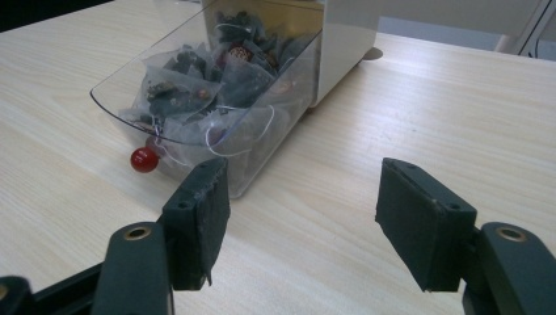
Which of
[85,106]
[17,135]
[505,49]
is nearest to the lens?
[17,135]

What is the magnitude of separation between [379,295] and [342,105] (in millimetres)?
187

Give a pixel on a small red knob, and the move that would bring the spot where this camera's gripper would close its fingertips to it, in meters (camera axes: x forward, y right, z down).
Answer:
[143,159], offset (0.076, -0.097, -0.005)

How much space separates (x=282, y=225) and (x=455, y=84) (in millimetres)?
268

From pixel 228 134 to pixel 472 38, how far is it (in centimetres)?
157.7

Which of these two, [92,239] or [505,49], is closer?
[92,239]

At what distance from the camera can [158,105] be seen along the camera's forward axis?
0.205 meters

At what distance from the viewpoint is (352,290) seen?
15.9 centimetres

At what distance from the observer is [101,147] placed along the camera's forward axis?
25.2cm

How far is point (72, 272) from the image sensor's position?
17.0cm

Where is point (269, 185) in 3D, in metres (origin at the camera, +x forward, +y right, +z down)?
(0.216, -0.006, 0.021)

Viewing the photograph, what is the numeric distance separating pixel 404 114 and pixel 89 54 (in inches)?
16.49

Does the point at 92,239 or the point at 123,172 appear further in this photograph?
the point at 123,172

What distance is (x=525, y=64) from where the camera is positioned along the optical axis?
1.159 feet

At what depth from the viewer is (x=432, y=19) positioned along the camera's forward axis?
49.65 inches

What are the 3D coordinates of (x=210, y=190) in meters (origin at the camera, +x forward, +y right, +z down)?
(0.080, -0.019, 0.009)

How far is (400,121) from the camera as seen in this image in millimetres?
272

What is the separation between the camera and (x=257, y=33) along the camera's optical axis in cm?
25.8
